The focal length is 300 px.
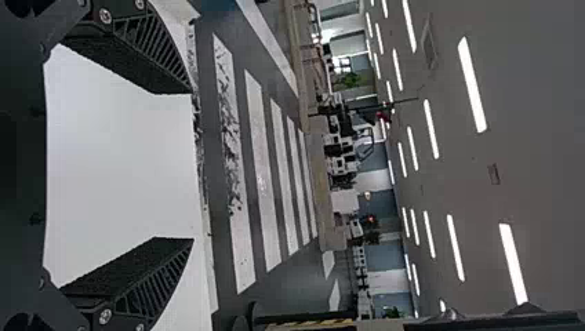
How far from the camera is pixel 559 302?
277.4cm

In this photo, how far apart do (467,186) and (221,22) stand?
13.892 feet

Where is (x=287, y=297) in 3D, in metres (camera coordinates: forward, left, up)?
(3.593, 0.115, -1.602)

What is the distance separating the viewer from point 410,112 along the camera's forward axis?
8.04 meters

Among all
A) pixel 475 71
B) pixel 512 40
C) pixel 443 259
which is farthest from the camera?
pixel 443 259

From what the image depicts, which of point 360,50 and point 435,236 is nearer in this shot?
point 435,236

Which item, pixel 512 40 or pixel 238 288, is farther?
pixel 512 40

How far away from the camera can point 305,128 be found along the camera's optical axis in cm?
669.6

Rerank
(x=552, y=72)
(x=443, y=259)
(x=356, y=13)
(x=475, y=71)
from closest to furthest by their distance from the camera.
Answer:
(x=552, y=72)
(x=475, y=71)
(x=443, y=259)
(x=356, y=13)

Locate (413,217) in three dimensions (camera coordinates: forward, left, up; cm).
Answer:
(1020.3, -395.7, -181.2)

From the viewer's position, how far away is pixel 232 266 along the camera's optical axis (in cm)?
235.9

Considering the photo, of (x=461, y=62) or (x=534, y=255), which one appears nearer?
(x=534, y=255)

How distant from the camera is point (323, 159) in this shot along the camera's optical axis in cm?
810.6

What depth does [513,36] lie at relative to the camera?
2.82 meters

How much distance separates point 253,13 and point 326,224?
15.389 ft

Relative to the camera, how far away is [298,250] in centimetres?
452.4

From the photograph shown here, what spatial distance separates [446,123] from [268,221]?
12.317 ft

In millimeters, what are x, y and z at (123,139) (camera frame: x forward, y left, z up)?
(445, 259, 36)

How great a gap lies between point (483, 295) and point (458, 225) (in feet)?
3.99

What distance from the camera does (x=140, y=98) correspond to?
1.628ft

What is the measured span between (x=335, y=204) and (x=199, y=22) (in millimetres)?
7010

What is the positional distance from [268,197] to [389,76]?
321.74 inches

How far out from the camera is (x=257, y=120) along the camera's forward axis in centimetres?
355.8
